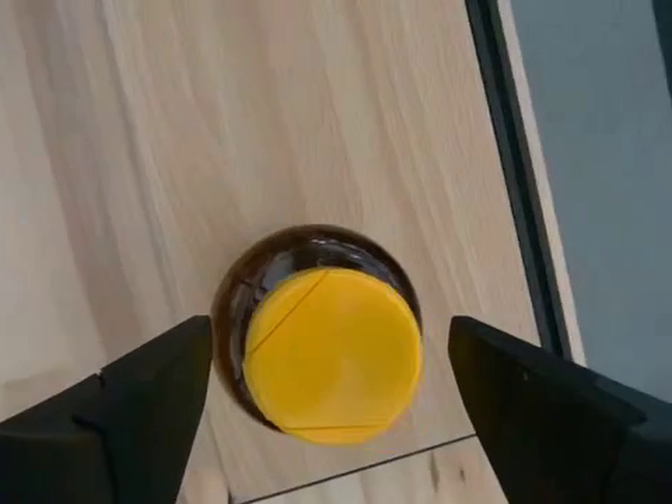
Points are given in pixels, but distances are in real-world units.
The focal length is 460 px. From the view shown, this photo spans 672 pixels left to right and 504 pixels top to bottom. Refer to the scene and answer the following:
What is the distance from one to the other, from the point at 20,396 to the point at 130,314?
0.086m

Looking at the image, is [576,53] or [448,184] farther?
[576,53]

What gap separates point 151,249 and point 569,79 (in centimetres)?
129.7

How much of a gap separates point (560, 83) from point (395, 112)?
1.190 meters

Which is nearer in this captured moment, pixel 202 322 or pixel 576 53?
pixel 202 322

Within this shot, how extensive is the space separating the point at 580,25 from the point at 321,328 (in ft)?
4.755

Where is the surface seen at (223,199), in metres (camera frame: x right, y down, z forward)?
(-0.061, -0.028, 0.239)

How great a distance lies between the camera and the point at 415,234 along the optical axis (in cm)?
26.0

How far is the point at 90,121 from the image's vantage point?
0.268m

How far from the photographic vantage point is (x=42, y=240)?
10.40 inches

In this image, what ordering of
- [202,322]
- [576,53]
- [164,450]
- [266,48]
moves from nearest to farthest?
1. [164,450]
2. [202,322]
3. [266,48]
4. [576,53]

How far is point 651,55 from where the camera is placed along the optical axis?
1.310 metres

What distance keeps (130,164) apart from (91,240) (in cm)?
5.3

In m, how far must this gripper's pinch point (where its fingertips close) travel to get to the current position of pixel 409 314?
0.026

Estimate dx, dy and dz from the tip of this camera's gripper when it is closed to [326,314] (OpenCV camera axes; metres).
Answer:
(-0.003, -0.003, 0.013)

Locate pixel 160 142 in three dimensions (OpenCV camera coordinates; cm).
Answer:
(-9.4, -5.9, 23.3)

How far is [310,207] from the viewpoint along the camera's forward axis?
0.248m

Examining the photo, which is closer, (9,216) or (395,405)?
(395,405)

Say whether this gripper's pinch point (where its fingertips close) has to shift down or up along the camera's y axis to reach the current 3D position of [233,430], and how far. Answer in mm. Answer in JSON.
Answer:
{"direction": "down", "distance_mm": 79}

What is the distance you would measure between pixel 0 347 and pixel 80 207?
0.330ft

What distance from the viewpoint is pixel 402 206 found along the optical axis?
0.846 feet

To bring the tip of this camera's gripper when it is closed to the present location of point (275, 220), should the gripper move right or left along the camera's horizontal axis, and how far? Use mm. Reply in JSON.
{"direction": "left", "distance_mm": 33}

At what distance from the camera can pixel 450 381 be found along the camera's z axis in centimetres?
26.6

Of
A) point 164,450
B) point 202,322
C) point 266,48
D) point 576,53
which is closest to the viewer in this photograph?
point 164,450

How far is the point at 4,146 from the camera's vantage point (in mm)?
258

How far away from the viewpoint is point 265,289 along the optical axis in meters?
0.134

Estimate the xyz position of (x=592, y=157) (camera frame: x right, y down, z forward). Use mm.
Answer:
(677, -251, 1265)
